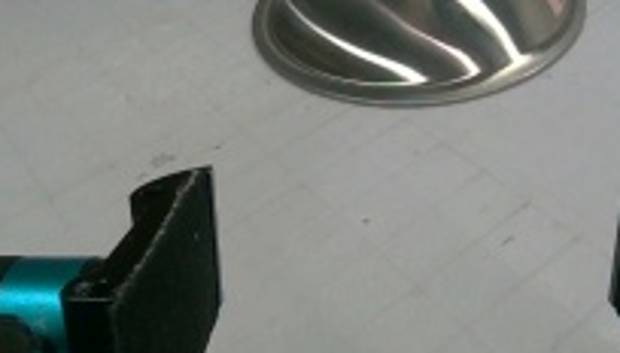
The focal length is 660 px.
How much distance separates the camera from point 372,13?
0.935ft

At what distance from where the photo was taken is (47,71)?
30.7cm

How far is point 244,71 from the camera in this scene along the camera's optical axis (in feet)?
0.934

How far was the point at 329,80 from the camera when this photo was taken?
26.5 centimetres

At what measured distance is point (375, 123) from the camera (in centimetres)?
24.7

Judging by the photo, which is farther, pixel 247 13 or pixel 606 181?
pixel 247 13

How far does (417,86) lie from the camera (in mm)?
253

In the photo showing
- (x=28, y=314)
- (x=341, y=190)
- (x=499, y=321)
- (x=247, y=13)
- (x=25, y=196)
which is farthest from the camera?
(x=247, y=13)

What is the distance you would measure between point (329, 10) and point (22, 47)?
0.150m

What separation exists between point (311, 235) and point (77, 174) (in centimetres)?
9.7

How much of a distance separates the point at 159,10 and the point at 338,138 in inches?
5.48

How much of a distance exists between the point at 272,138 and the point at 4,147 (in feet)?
0.360

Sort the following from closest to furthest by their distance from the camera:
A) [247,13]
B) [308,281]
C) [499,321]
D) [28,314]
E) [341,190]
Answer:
1. [28,314]
2. [499,321]
3. [308,281]
4. [341,190]
5. [247,13]

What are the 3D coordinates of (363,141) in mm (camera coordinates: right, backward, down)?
(20, -241, -13)

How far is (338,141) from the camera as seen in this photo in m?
0.243

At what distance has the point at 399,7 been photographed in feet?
0.926

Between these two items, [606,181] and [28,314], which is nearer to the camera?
[28,314]

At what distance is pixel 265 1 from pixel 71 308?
26.8 cm

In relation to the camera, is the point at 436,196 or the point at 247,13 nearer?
the point at 436,196

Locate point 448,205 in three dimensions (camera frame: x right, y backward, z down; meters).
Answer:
(0.045, -0.213, 0.009)

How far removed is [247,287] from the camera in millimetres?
202

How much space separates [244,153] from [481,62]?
0.323 ft

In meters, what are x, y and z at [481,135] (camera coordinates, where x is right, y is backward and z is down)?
(0.062, -0.234, -0.015)
